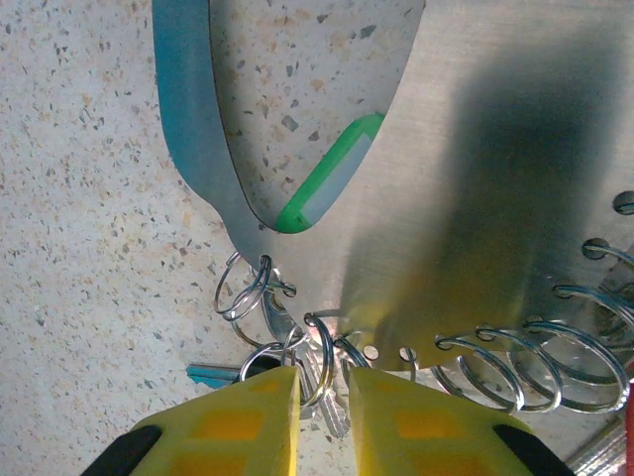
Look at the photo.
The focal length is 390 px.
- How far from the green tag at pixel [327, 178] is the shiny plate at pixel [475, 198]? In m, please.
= 0.036
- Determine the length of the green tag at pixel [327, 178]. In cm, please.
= 4.0
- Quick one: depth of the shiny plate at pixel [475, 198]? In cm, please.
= 8.1
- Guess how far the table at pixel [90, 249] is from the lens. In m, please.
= 0.152
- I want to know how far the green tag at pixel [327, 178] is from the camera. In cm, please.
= 9.8
